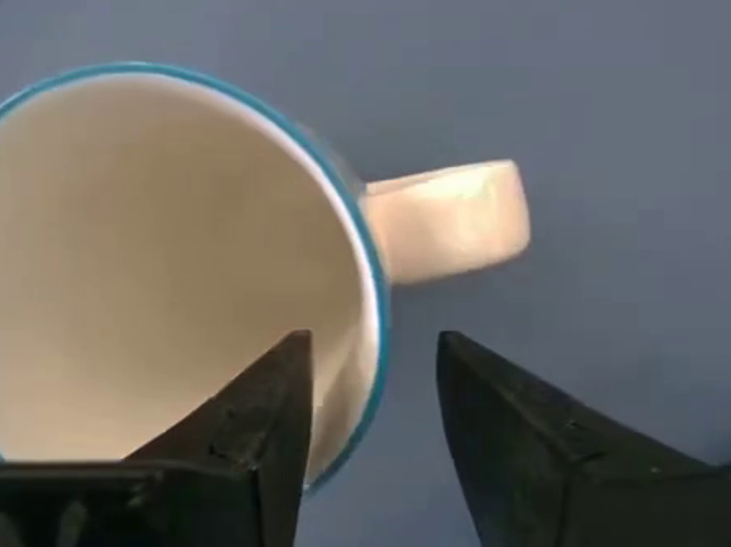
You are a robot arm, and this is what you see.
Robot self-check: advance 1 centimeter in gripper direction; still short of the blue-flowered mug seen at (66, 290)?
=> Yes
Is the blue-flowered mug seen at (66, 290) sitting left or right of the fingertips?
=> Left
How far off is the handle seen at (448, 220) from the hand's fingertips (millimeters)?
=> About 31 millimeters
